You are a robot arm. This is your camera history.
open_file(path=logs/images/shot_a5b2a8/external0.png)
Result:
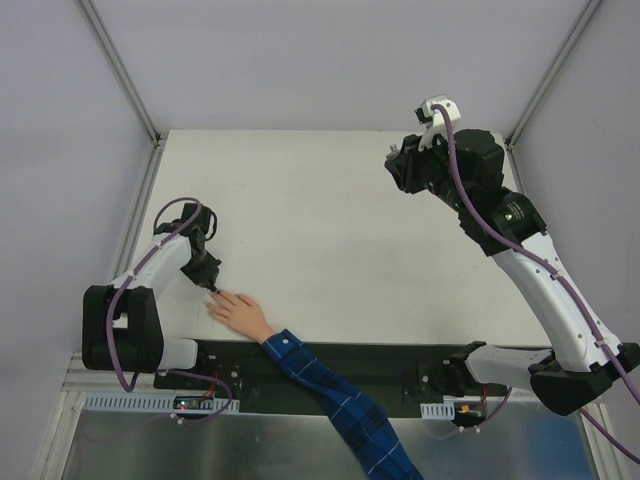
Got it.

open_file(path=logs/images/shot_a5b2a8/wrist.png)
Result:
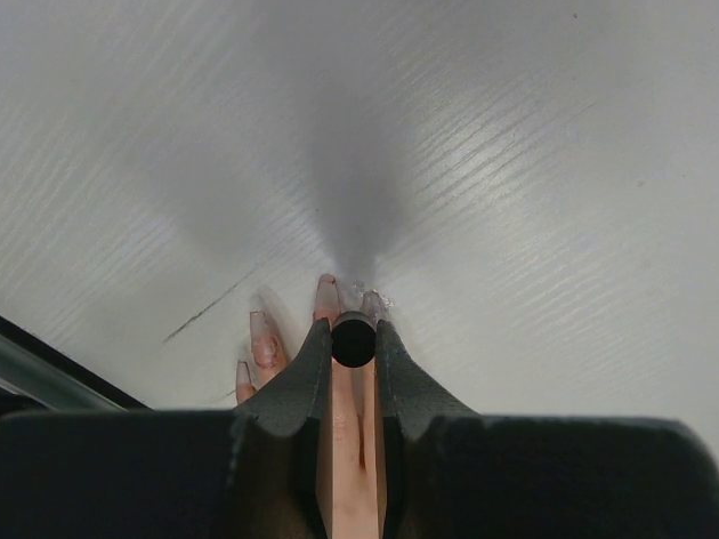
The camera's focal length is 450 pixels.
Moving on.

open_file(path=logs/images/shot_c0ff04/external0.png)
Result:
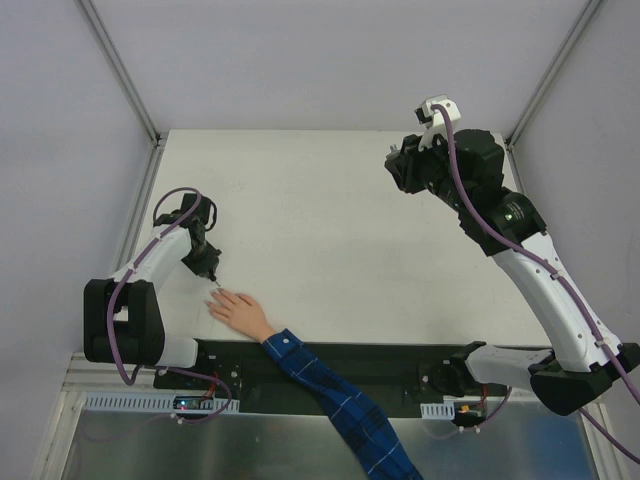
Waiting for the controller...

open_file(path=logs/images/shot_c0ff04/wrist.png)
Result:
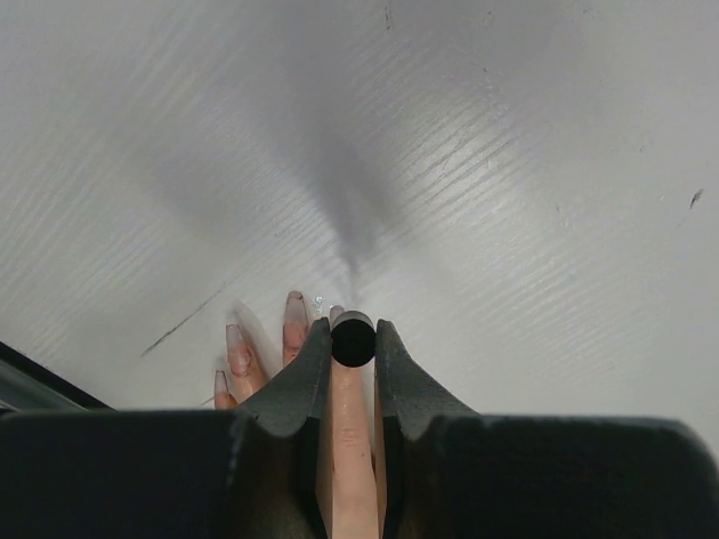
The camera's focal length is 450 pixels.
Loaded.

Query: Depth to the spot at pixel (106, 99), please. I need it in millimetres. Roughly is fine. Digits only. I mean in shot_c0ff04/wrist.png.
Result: 146
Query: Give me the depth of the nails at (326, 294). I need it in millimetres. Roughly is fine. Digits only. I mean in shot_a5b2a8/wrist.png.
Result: 168
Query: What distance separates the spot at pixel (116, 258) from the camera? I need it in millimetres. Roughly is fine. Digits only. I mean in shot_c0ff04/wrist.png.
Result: 178
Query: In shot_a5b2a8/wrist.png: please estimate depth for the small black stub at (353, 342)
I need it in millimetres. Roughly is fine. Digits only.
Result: 136
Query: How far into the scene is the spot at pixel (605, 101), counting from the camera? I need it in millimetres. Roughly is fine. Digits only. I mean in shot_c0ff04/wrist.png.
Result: 143
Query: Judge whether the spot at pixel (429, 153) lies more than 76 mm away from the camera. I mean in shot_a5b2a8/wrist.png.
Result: Yep.
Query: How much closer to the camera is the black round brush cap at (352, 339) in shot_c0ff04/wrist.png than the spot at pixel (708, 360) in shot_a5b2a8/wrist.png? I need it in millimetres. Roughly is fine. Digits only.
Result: 39
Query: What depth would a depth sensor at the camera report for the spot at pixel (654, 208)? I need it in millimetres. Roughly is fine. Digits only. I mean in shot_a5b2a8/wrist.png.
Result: 145
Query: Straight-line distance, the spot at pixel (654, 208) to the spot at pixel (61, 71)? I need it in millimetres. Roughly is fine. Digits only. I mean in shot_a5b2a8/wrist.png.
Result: 188
